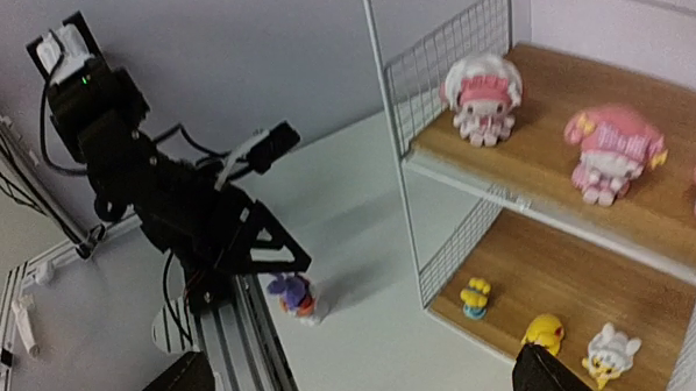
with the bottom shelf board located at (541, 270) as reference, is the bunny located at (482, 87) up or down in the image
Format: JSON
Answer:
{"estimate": "up"}
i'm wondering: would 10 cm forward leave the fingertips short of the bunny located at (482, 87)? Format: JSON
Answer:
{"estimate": true}
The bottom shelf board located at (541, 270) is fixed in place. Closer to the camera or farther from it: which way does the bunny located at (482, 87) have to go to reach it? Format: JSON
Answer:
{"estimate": "farther"}
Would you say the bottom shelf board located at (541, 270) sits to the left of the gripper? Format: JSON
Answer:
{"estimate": false}
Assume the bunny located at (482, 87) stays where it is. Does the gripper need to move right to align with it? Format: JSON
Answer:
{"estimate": true}
